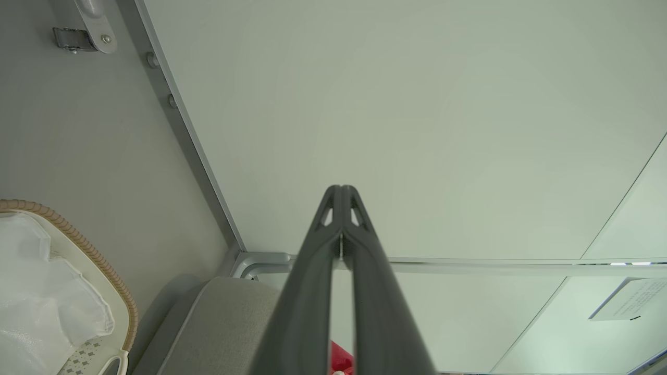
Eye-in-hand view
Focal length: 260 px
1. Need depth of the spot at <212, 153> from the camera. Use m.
About 0.683 m.
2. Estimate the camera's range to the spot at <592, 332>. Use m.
About 1.030 m.
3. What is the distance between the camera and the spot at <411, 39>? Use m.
About 0.483 m.
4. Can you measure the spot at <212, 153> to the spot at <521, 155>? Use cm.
About 77.6 cm.
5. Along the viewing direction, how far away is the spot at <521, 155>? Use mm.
About 594 mm.
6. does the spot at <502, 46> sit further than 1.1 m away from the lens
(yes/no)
No.
